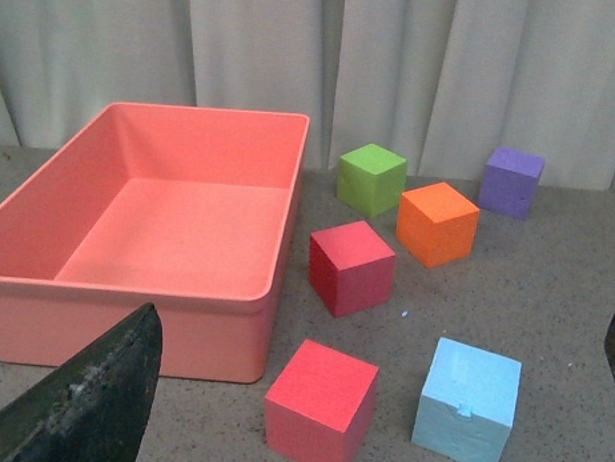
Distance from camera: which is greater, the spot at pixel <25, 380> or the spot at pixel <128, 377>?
The spot at pixel <25, 380>
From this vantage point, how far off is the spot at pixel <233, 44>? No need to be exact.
0.67 meters
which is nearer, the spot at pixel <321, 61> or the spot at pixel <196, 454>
The spot at pixel <196, 454>
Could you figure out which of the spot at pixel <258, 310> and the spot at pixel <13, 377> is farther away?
The spot at pixel <13, 377>
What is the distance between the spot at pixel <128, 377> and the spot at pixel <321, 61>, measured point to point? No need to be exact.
0.64 meters
